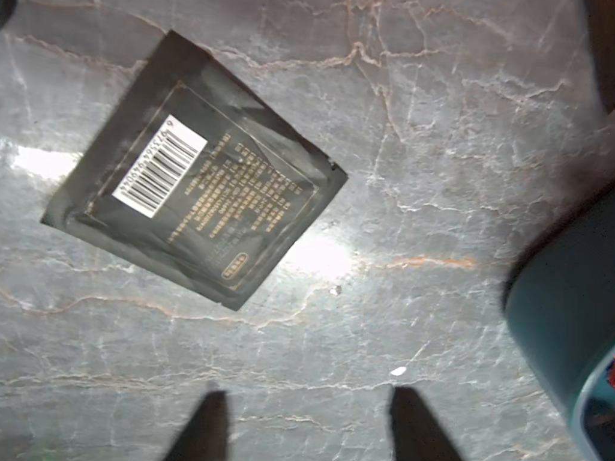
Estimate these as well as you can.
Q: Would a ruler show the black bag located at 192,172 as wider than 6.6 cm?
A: yes
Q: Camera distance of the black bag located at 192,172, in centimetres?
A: approx. 15.7 cm
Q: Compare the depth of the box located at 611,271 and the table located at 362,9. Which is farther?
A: the box
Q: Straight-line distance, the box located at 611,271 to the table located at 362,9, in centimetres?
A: approx. 16.4 cm
